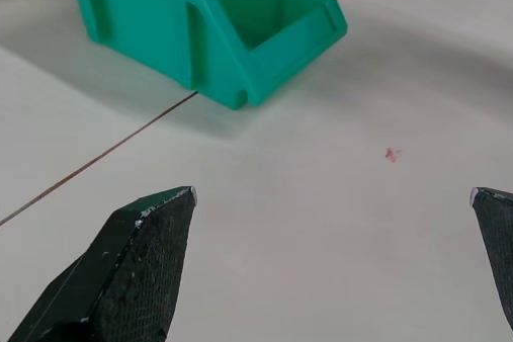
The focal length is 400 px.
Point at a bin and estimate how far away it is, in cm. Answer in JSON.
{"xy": [234, 33], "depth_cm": 21.9}
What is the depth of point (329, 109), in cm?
27.3
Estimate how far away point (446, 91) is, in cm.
30.0
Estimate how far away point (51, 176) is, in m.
0.210
